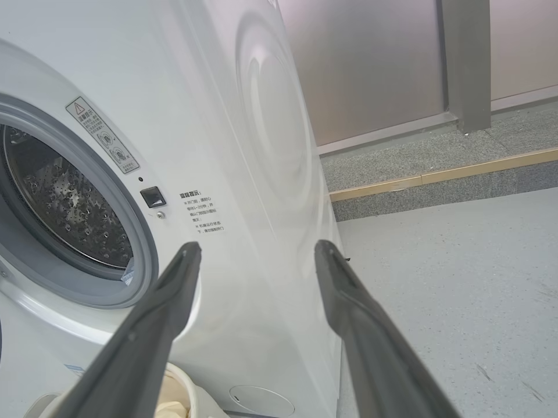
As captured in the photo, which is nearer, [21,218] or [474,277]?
[21,218]

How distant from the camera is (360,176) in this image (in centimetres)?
97.2

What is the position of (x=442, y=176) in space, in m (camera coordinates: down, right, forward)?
(-0.097, 0.480, 0.873)

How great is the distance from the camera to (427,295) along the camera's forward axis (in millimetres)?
665

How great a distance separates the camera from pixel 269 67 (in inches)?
16.00

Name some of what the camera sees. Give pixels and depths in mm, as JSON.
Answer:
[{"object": "frosted wall panel", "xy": [382, 58], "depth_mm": 1033}, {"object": "white washing machine", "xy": [248, 145], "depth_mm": 303}, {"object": "wooden strip", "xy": [468, 168], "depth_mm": 850}]

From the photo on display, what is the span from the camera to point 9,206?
43.6 cm

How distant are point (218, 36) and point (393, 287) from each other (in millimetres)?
654

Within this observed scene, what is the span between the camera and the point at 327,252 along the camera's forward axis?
0.102m

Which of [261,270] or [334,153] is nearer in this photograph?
[261,270]

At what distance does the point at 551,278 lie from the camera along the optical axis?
0.617 m

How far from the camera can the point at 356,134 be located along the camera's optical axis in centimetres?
117.2

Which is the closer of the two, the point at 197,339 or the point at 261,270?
the point at 261,270

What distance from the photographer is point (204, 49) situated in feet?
0.805

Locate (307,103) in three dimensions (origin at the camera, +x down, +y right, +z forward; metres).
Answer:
(-0.411, 0.107, 1.123)

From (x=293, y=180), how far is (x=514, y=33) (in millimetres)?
1012

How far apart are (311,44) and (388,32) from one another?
0.859 ft

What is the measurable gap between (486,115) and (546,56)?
25.4 cm
